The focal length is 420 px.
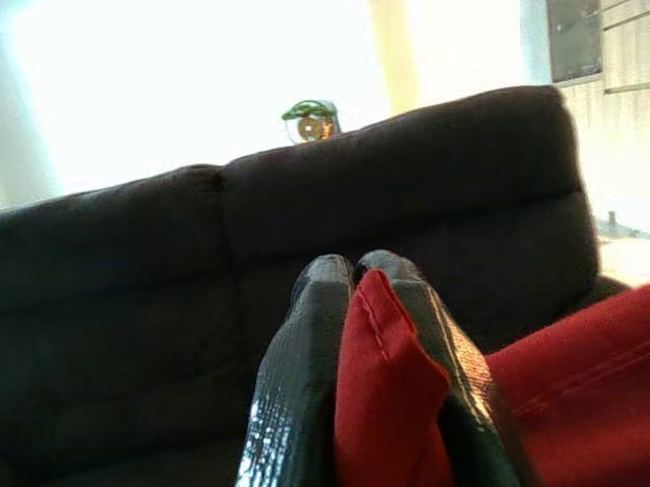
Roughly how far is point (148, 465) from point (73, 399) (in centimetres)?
19.4

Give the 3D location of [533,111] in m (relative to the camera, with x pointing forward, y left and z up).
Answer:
(0.730, -0.365, 0.233)

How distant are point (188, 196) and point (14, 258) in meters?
0.36

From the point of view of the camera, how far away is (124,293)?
0.79 metres

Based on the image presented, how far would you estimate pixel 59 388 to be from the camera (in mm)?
784

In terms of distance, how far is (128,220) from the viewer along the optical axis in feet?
2.58

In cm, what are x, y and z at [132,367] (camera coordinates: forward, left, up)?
(77.5, 36.6, -23.5)

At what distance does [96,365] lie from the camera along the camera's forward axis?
78.0 cm

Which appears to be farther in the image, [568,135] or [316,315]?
[568,135]

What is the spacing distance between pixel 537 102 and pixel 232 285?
64.5 centimetres

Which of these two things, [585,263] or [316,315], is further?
[585,263]

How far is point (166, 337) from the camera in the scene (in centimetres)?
77.5

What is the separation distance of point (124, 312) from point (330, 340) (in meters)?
0.83

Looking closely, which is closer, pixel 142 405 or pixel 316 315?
pixel 316 315

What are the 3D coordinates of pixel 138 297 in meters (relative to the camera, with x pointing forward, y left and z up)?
(0.791, 0.362, -0.106)

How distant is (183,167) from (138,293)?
257 millimetres

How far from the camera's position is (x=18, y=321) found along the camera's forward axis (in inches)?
31.42

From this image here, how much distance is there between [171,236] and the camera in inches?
30.96

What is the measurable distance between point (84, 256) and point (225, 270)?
274mm

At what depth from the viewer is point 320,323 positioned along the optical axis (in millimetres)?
64

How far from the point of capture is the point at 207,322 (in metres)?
0.77
